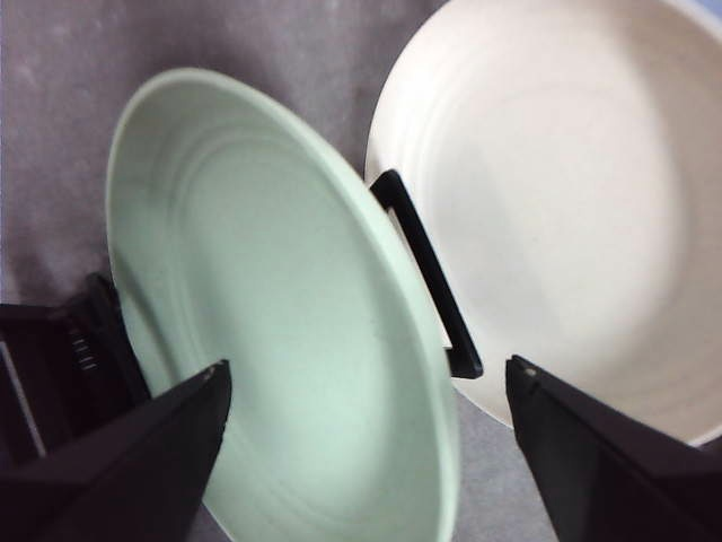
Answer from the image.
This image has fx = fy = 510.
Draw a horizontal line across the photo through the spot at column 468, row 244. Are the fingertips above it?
no
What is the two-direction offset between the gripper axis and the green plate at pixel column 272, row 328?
left 0.039m / down 0.023m
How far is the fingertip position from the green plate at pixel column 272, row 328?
0.086m
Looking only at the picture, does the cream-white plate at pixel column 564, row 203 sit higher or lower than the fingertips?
higher
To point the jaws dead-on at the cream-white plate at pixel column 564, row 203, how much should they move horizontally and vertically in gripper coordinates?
right 0.085m / up 0.021m
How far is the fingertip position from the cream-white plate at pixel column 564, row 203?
0.137m
